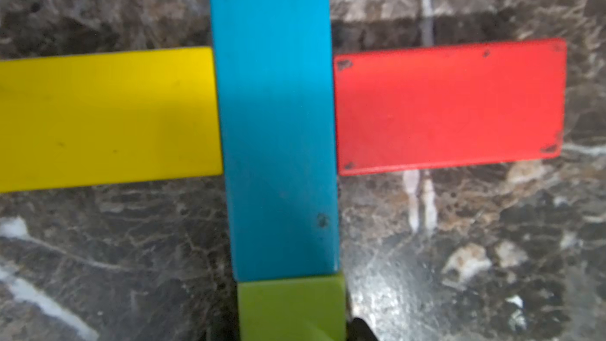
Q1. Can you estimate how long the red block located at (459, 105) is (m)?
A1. It's about 0.060 m long.

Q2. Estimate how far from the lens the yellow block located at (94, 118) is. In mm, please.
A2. Estimated at 72 mm.

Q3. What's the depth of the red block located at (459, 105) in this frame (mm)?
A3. 75 mm or so.

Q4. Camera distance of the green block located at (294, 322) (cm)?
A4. The green block located at (294, 322) sits about 8.1 cm away.

